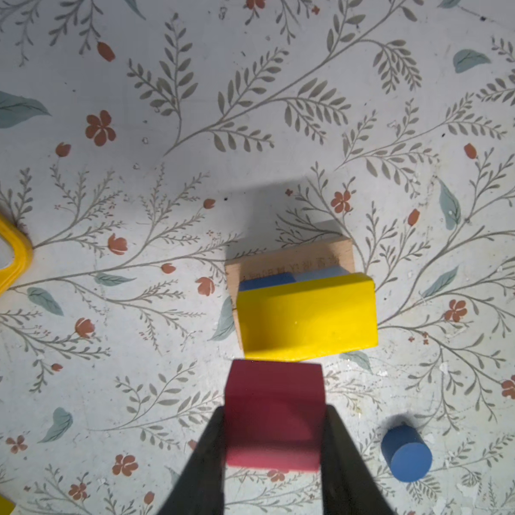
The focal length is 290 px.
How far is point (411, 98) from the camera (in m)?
0.171
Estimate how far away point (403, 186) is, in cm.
17.9
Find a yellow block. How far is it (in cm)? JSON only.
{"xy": [311, 319], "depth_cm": 12.3}
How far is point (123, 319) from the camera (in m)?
0.179
